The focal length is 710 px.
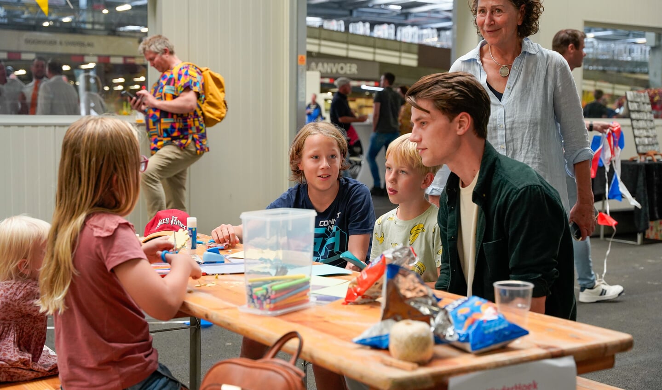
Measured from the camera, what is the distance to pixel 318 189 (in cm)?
304

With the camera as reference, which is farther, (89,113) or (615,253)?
(615,253)

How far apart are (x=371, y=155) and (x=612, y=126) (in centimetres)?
554

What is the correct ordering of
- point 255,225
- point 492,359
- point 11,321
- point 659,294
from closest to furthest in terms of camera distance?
point 492,359
point 255,225
point 11,321
point 659,294

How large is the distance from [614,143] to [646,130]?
81.3 inches

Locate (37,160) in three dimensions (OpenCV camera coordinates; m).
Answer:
(-2.45, -0.28, 5.95)

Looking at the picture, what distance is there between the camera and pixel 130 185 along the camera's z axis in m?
1.99

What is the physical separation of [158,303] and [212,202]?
15.8ft

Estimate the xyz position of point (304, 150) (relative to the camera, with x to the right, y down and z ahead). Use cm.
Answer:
(-11, -19, 301)

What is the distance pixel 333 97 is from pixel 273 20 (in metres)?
4.62

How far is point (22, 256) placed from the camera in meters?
2.43

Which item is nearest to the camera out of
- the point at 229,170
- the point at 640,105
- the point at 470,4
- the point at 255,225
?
the point at 255,225

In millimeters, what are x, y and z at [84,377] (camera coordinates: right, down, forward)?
(-659, 488, 1899)

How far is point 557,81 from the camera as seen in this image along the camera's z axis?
9.36 ft

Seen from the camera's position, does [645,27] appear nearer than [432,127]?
No

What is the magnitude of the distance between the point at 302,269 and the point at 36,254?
1.12 meters

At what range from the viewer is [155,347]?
4.16m

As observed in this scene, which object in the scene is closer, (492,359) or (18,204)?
(492,359)

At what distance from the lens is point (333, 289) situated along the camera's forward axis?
208cm

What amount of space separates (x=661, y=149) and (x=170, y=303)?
9154 mm

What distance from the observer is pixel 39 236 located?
7.99 ft

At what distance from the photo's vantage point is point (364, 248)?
2.97 metres

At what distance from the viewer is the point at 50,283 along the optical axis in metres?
1.92
